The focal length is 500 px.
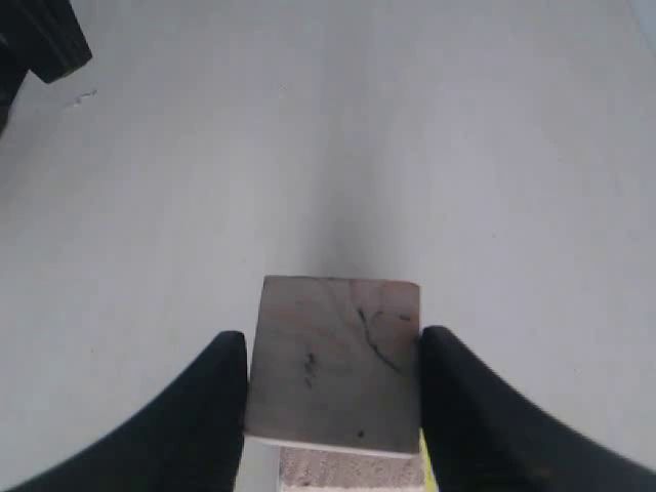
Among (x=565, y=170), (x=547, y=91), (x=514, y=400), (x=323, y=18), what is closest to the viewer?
(x=514, y=400)

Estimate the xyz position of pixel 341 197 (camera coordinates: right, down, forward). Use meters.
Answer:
(0.014, -0.028, 0.471)

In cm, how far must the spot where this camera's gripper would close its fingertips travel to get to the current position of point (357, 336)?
1.0

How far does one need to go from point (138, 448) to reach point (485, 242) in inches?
16.32

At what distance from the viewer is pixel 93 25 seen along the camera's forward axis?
0.590 m

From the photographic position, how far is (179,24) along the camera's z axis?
0.598 m

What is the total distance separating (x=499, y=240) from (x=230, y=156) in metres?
0.264

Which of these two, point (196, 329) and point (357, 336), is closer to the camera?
point (357, 336)

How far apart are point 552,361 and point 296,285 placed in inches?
13.16

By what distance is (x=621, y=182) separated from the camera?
493mm

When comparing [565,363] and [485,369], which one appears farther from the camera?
[565,363]

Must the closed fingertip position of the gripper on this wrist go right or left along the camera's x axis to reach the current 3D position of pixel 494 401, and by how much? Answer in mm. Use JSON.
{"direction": "right", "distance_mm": 26}

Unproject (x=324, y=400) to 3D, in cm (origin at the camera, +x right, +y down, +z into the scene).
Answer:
(0.0, 4.0, 11.7)

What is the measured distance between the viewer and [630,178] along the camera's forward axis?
497 mm

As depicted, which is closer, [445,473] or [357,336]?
[445,473]

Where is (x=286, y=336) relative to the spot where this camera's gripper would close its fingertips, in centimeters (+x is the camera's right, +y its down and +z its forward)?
(-1.1, -0.7, 0.4)

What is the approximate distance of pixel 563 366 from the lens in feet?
1.289

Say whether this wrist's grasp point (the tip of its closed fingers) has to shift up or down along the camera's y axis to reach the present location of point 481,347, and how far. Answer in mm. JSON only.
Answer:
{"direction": "down", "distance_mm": 61}

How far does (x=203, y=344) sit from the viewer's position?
391 millimetres

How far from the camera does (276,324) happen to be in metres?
0.125

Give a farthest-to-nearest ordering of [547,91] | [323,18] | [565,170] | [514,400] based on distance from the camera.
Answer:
[323,18] > [547,91] > [565,170] > [514,400]

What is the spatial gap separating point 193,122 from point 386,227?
0.225 meters

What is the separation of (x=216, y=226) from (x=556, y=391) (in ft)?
0.999

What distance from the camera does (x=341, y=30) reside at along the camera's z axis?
60.3 cm

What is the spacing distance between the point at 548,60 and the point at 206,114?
391 mm

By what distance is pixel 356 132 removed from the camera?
1.691 feet

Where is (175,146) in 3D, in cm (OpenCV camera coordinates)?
(-14.8, -8.0, 49.7)
